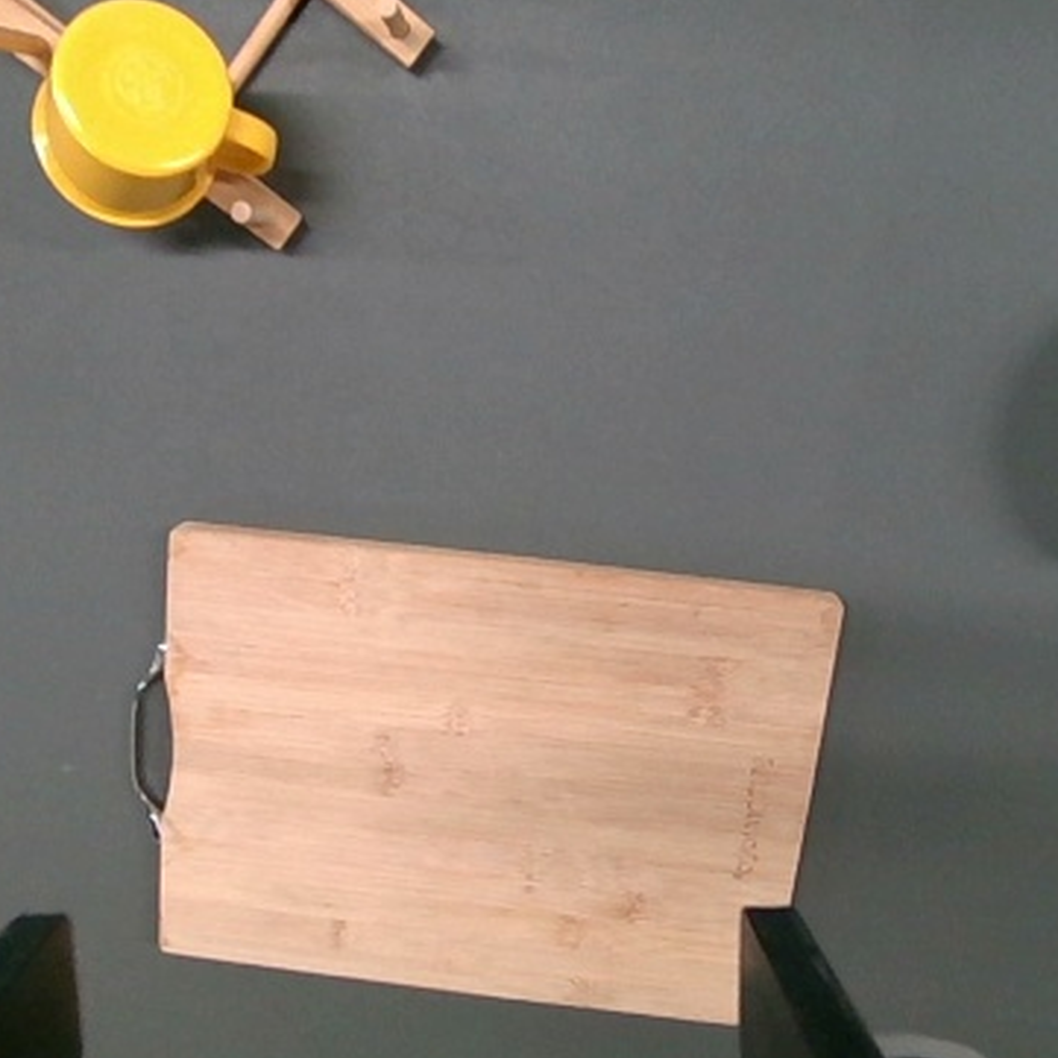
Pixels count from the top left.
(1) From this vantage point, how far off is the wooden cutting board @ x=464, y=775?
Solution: Close to 58.2 cm.
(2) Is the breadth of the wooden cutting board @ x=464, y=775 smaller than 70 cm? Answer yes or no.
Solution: yes
